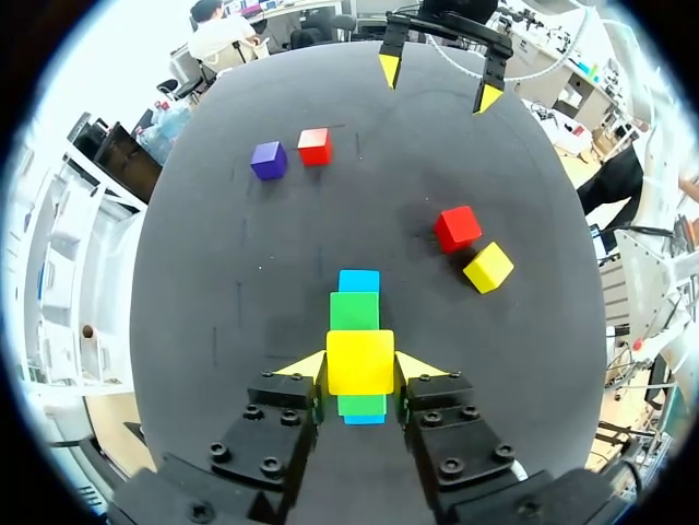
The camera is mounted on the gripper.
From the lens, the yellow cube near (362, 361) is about 10.1 centimetres away.
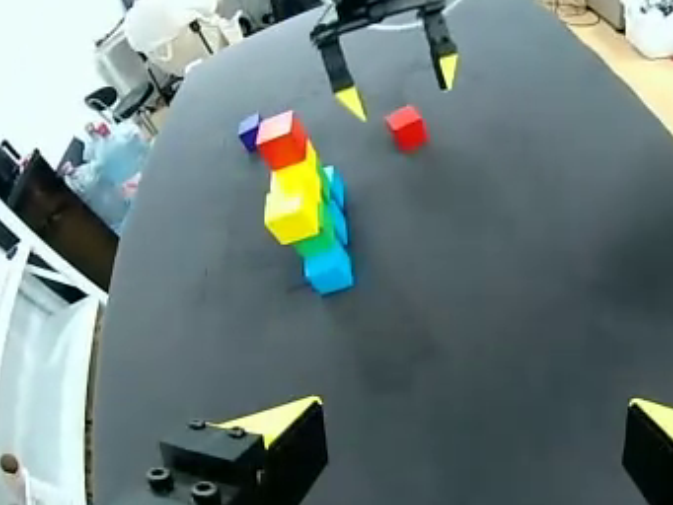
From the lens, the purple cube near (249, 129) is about 50.5 centimetres away.
